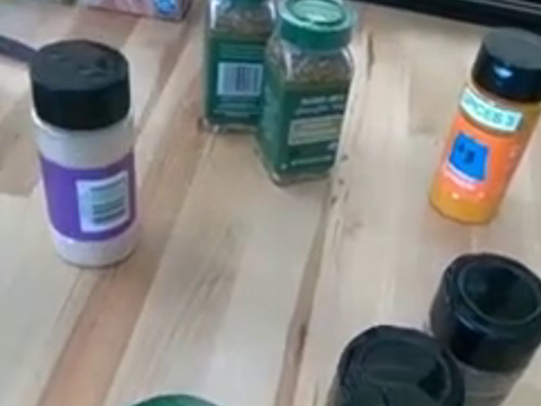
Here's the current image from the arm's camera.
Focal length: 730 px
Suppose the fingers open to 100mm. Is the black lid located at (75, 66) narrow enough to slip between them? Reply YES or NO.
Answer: YES
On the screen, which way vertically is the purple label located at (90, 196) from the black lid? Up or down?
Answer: Down
